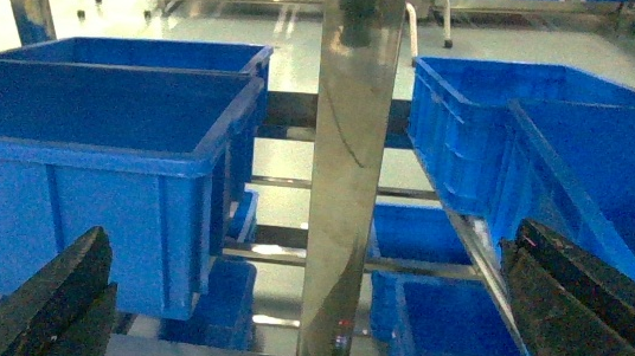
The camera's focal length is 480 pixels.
tool tip to the shelf post at (x=360, y=127) along axis: 149 mm
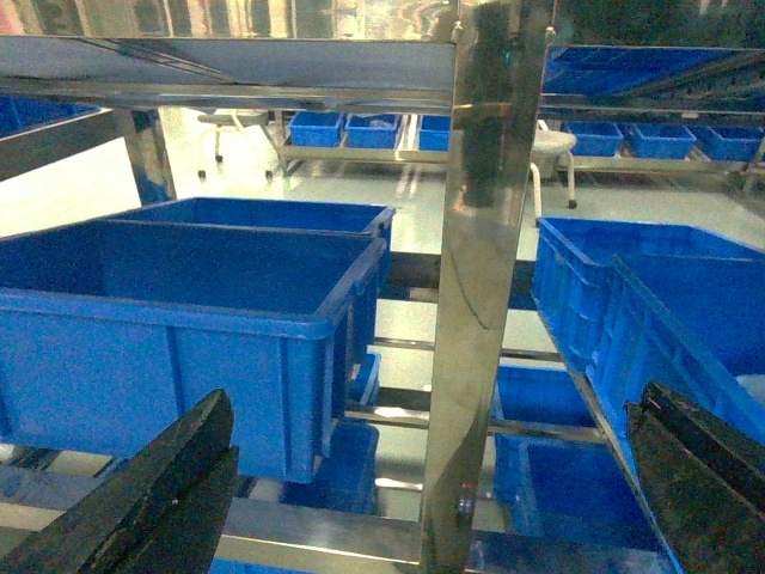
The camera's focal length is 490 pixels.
tool tip to the shelf post at (x=484, y=300) along axis: 148 mm
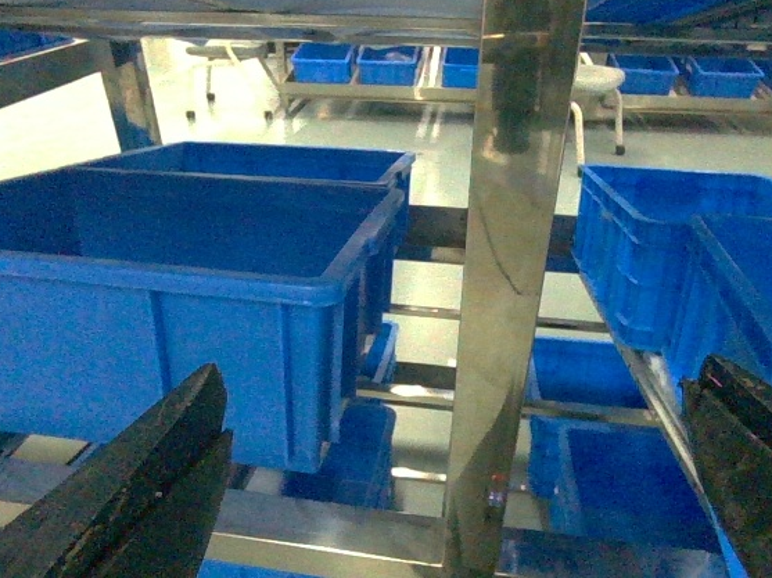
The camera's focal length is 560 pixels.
tool tip to the metal rack at (x=517, y=232) along axis: 150 mm
